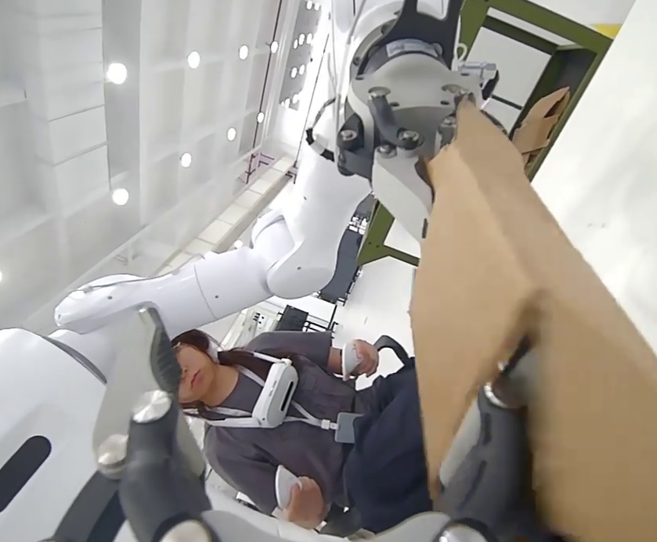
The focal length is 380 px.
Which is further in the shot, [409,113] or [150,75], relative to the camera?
[150,75]

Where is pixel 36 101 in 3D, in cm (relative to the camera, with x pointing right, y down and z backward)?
(-286.0, -166.4, -366.4)

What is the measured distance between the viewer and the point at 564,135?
19.57 inches

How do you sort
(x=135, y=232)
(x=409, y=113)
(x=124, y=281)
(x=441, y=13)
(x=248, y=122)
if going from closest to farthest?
(x=409, y=113) → (x=441, y=13) → (x=124, y=281) → (x=135, y=232) → (x=248, y=122)

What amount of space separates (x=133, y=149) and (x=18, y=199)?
144.8 cm

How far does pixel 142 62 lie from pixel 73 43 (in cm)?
79.9

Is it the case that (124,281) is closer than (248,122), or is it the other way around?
(124,281)

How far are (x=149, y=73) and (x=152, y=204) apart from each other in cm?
166.2

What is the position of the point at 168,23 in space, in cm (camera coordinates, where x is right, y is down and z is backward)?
(-194.2, -300.1, -459.6)

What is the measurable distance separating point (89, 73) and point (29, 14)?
742mm

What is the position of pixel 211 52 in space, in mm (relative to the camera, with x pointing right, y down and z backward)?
(-1675, -3094, -5391)

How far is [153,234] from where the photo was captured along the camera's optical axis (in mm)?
5483

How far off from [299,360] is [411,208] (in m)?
0.808

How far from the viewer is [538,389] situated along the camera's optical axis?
82 millimetres

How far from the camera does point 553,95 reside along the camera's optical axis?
0.861 meters

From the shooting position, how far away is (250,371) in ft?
2.994

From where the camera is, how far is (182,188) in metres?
5.789

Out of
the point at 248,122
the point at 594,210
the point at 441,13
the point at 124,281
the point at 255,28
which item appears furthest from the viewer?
the point at 248,122

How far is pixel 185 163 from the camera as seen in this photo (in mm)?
5667

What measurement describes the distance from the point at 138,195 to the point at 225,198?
5.638ft

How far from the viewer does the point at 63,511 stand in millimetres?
306

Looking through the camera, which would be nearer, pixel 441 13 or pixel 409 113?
pixel 409 113

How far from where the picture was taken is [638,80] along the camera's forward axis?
37.3 centimetres
